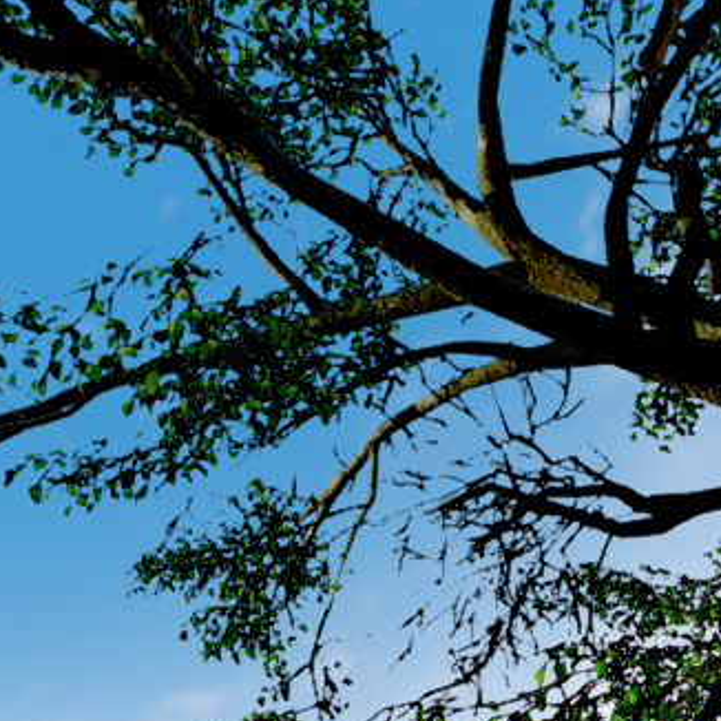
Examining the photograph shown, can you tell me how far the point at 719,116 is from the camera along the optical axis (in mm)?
7960

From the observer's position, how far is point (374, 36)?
8.11 metres

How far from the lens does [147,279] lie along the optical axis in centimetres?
640

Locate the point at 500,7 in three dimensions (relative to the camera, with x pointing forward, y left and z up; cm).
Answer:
(824, -127, 340)

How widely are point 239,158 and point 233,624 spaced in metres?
5.77

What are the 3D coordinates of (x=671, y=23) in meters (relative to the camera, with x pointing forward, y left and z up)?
(4.71, -1.64, 1.78)

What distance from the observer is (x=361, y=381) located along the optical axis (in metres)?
6.71

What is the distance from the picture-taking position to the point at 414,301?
729 centimetres

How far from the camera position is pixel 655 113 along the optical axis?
4.64 m

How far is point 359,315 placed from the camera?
25.0 feet

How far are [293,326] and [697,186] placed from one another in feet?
14.3

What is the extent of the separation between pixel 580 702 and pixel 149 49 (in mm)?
6659

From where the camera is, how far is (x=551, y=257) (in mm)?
6555

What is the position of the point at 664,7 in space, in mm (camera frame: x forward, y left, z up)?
(4995, -1695, 1976)

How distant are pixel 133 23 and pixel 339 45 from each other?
2414mm

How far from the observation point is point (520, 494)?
5052 millimetres
